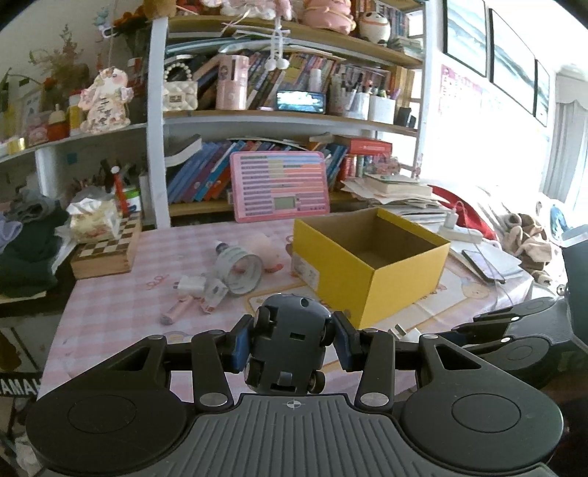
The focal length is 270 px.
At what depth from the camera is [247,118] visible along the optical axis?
2.652 ft

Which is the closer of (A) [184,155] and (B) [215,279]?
(B) [215,279]

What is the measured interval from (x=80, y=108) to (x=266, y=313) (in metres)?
0.800

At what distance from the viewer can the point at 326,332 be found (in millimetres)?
135

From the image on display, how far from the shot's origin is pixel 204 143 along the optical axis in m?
0.776

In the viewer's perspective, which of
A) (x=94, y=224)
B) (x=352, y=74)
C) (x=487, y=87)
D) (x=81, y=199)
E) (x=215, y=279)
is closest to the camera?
(x=215, y=279)

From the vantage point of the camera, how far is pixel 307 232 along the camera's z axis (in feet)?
1.659

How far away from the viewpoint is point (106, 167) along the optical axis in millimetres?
674

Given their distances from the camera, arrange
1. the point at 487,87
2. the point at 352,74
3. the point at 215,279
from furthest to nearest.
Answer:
the point at 487,87 > the point at 352,74 > the point at 215,279

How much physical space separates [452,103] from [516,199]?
108.0 cm

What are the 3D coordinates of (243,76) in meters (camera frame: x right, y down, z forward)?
(-0.145, -0.490, 0.638)

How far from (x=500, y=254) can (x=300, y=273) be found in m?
0.664

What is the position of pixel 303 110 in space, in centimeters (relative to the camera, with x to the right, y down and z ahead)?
(2.6, -44.8, 78.1)

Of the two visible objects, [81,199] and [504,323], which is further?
[81,199]

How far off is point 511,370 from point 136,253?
71.7 cm

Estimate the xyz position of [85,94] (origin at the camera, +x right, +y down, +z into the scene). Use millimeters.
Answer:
(-547, -413, 463)

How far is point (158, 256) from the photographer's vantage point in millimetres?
601

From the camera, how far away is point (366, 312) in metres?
0.409

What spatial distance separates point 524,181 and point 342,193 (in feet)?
8.092

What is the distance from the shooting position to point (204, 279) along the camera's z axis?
0.485 meters

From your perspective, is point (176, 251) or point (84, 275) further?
point (176, 251)

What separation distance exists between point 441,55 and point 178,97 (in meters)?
1.471

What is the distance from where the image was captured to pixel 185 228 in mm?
749
